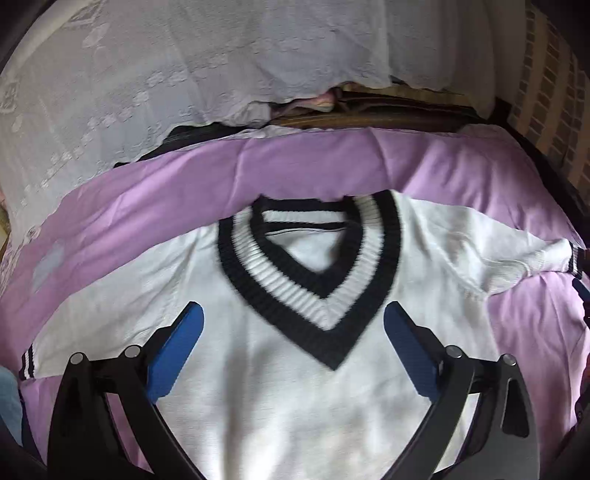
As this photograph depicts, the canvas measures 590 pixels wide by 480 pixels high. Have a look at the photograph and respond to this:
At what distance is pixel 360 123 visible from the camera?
0.48 meters

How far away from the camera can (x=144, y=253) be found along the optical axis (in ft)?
0.88

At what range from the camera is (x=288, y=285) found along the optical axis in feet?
0.69

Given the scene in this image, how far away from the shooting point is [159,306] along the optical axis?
19.7cm

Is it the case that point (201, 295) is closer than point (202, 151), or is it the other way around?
point (201, 295)

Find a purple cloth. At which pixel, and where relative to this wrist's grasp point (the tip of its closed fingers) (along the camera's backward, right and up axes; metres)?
(147, 199), offset (-0.225, -0.271, 0.116)

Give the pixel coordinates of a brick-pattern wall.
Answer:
(553, 92)

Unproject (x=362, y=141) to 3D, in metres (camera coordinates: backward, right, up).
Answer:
(-0.368, 0.125, 0.184)

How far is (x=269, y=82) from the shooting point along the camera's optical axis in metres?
0.42

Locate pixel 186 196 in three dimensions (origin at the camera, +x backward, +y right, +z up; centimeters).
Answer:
(-35.3, -18.3, 7.9)

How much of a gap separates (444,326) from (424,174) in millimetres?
238

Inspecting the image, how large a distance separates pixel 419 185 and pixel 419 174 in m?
0.02

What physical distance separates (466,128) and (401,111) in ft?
0.68

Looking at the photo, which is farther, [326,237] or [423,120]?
[423,120]

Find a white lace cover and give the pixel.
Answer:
(147,73)

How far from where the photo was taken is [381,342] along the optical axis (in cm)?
17.0

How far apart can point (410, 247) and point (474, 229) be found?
0.11 meters

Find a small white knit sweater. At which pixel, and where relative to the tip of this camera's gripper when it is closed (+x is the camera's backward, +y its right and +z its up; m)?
[295, 388], offset (-0.020, 0.002, -0.078)

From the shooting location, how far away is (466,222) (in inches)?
9.31

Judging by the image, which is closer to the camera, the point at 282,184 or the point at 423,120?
the point at 282,184

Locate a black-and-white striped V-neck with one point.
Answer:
(324, 314)

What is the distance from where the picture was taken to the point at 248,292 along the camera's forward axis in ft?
0.69
